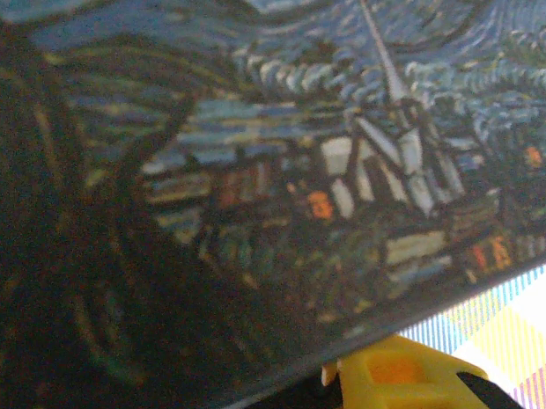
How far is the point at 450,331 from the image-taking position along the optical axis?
2.015 ft

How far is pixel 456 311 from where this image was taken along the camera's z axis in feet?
2.014

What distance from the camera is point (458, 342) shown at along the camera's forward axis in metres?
0.604

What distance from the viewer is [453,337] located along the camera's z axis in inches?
23.97

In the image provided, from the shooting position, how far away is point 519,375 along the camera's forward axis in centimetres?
54.6

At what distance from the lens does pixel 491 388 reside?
0.058 m

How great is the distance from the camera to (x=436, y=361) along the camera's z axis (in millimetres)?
66

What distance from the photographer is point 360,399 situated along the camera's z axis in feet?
0.182

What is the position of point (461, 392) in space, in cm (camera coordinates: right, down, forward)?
(3.1, 3.1, 5.7)

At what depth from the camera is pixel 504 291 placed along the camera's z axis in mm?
577
